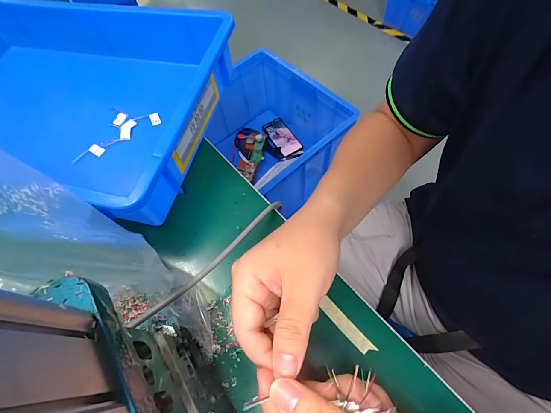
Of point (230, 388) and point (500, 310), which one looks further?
point (500, 310)

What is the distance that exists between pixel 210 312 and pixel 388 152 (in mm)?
262

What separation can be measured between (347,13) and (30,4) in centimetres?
148.9

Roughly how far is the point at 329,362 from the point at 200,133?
0.292m

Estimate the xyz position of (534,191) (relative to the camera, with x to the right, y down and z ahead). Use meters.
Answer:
(0.204, -0.012, 0.238)

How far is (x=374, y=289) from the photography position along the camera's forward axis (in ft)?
1.650

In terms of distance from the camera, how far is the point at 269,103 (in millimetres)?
1061

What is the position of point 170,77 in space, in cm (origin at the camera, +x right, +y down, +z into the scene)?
(-16.7, -20.7, 48.2)

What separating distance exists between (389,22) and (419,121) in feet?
4.293

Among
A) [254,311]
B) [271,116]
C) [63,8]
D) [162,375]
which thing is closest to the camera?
[162,375]

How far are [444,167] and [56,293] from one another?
38.6 cm

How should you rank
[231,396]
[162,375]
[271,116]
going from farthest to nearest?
[271,116] → [231,396] → [162,375]

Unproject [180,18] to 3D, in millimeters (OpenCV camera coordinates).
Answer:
(-122, -241, 388)

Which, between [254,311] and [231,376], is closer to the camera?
[254,311]

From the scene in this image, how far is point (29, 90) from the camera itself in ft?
1.647

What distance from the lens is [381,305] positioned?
1.682ft

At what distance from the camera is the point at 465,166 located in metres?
0.306

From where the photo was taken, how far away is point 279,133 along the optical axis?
1.033 meters

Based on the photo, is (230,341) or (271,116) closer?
(230,341)

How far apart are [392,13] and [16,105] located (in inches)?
56.55

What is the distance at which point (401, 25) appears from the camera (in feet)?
4.393

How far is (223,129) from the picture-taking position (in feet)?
3.395

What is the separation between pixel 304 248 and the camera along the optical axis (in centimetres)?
21.8
